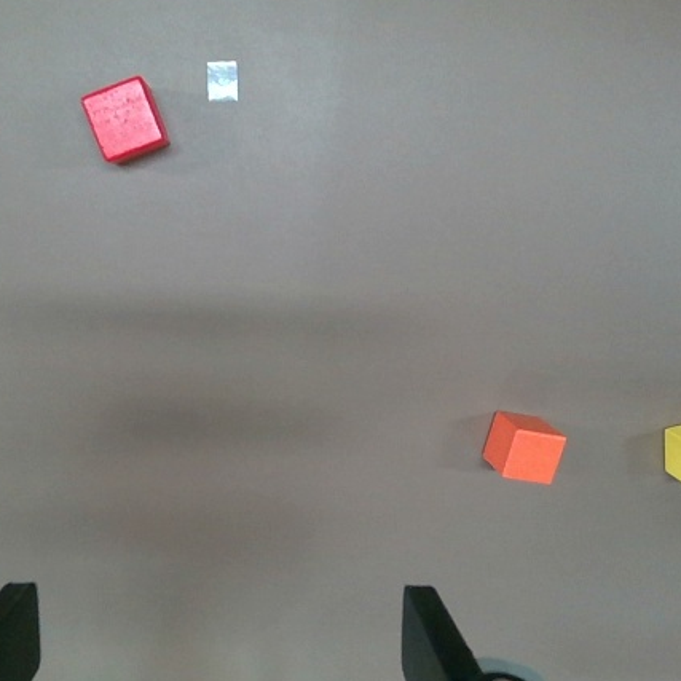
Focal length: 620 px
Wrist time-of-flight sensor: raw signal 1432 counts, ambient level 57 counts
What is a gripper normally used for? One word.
Grasping
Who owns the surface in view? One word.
Unknown
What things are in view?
A red block, an orange block, part of a yellow block, a small shiny silver square and black gripper fingers are on or above a grey surface.
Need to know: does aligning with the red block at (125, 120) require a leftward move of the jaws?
yes
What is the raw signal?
The raw signal is 1432 counts.
